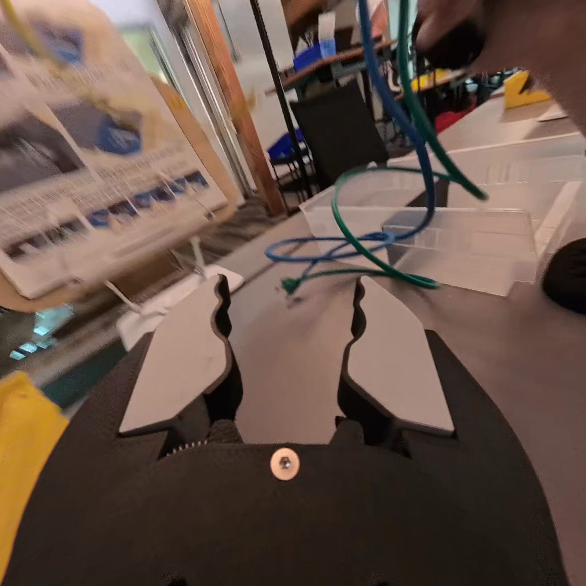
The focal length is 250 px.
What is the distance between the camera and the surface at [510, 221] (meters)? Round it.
0.21 m.

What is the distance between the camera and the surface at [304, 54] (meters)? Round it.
1.91 m.

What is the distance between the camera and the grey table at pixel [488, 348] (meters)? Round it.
0.22 m.

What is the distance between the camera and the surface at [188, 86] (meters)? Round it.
3.37 m.

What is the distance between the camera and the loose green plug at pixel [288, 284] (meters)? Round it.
0.39 m.

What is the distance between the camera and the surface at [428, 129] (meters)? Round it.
0.15 m.

